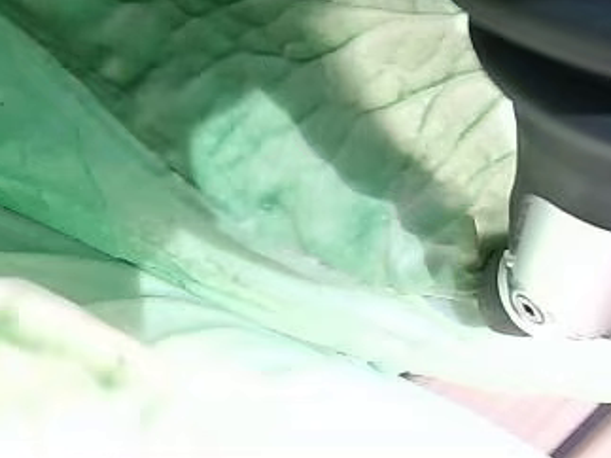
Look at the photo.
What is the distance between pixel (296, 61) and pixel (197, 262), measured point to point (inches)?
around 1.6 inches
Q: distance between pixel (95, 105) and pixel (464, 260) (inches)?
around 2.8 inches
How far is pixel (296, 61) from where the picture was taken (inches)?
around 4.2 inches
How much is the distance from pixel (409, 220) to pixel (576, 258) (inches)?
around 1.3 inches
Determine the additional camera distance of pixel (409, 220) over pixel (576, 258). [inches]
around 1.0 inches
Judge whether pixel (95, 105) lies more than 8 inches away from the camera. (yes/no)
no
